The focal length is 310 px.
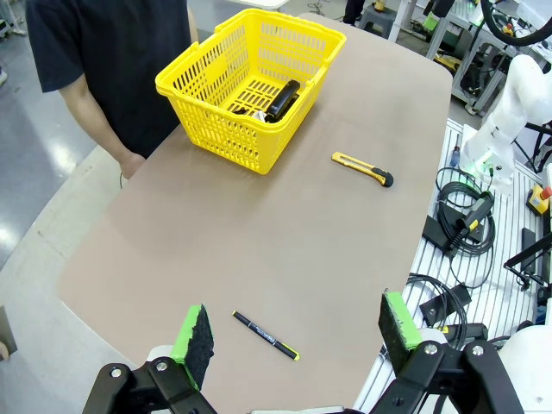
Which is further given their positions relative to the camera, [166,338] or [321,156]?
[321,156]

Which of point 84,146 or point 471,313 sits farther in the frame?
point 84,146

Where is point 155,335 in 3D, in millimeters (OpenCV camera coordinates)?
(-204, 217, 480)

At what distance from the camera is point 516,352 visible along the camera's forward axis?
36.9cm

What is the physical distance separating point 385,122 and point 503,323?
25.16 inches

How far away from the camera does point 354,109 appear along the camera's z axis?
0.756 m

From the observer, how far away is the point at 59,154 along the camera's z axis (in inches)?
67.42

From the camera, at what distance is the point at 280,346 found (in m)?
0.481

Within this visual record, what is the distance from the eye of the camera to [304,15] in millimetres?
989

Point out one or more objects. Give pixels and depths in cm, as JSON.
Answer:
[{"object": "black stapler", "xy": [282, 98], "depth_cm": 68.2}, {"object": "basket", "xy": [208, 82], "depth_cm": 62.9}, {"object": "thin black pen", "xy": [265, 335], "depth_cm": 48.7}]

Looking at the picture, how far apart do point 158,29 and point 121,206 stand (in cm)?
40.6

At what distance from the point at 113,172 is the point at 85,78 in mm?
1217

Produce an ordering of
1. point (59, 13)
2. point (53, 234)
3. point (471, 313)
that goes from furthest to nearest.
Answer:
point (53, 234) → point (471, 313) → point (59, 13)

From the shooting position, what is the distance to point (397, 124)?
29.26 inches

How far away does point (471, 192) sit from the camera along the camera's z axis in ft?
2.717

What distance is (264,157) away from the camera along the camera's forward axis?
55.7 centimetres

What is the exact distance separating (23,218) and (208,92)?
1.660m

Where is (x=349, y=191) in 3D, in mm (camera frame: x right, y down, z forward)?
(156, -39, 637)
